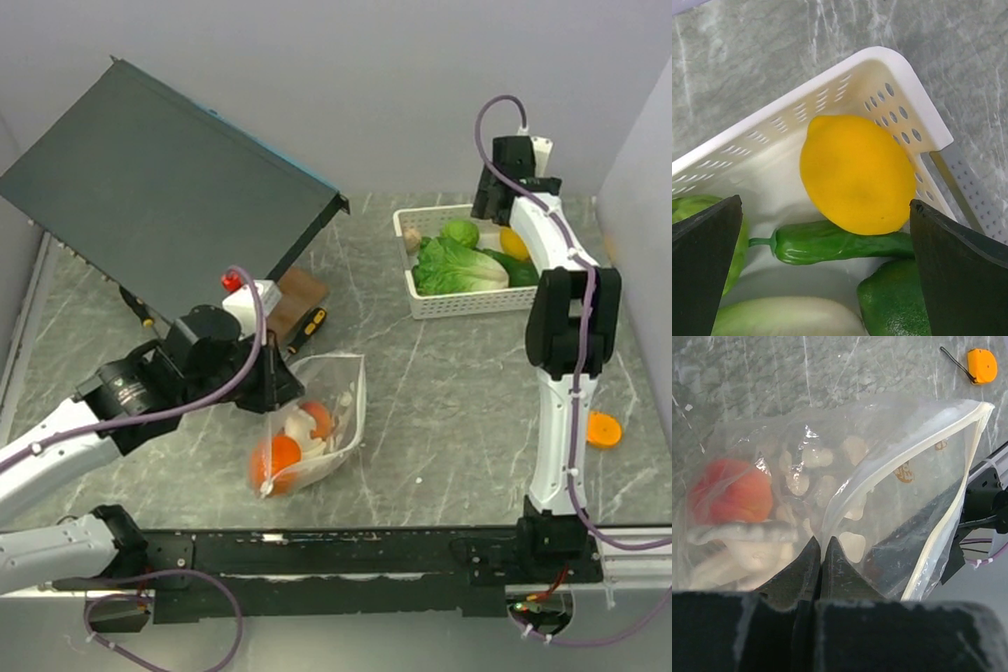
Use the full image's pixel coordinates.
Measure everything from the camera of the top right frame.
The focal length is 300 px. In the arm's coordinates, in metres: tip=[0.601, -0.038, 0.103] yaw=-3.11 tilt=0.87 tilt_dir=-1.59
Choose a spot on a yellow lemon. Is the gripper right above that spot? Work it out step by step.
Yellow lemon: at (858, 175)
Going straight down, the gripper lands at: (821, 197)
Error right in the picture ≈ 0.021 m
Error up in the picture ≈ 0.013 m
Picture right, in the arm's axes = (cos(yaw), sin(yaw)) = (cos(-3.11), sin(-3.11)) = (-1.000, -0.032)
Picture up, in the arm's axes = (-sin(yaw), cos(yaw)) = (0.032, -1.000)
Move = error right × picture right + error up × picture up = 0.021 × (-1.000, -0.032) + 0.013 × (0.032, -1.000) = (-0.021, -0.014) m
Target = tip + move = (0.601, -0.038) + (-0.021, -0.014) = (0.580, -0.052) m
Distance to move = √((-0.021)² + (-0.014)²) = 0.025 m
Lined up (within 0.02 m)? 0.025 ≥ 0.02, so no
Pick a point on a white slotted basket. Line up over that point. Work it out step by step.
White slotted basket: at (897, 77)
Going straight down, the gripper lands at: (821, 197)
Error right in the picture ≈ 0.038 m
Error up in the picture ≈ 0.064 m
Picture right, in the arm's axes = (cos(yaw), sin(yaw)) = (cos(-3.11), sin(-3.11)) = (-1.000, -0.032)
Picture up, in the arm's axes = (-sin(yaw), cos(yaw)) = (0.032, -1.000)
Move = error right × picture right + error up × picture up = 0.038 × (-1.000, -0.032) + 0.064 × (0.032, -1.000) = (-0.036, -0.065) m
Target = tip + move = (0.601, -0.038) + (-0.036, -0.065) = (0.565, -0.103) m
Distance to move = √((-0.036)² + (-0.065)²) = 0.074 m
Lined up before the move (within 0.02 m)? 0.074 ≥ 0.02, so no
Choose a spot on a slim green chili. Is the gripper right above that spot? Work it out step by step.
Slim green chili: at (834, 243)
Going straight down, the gripper lands at: (821, 197)
Error right in the picture ≈ 0.009 m
Error up in the picture ≈ -0.034 m
Picture right, in the arm's axes = (cos(yaw), sin(yaw)) = (cos(-3.11), sin(-3.11)) = (-1.000, -0.032)
Picture up, in the arm's axes = (-sin(yaw), cos(yaw)) = (0.032, -1.000)
Move = error right × picture right + error up × picture up = 0.009 × (-1.000, -0.032) + (-0.034) × (0.032, -1.000) = (-0.010, 0.034) m
Target = tip + move = (0.601, -0.038) + (-0.010, 0.034) = (0.591, -0.004) m
Distance to move = √((-0.010)² + 0.034²) = 0.035 m
Lined up (within 0.02 m)? 0.035 ≥ 0.02, so no
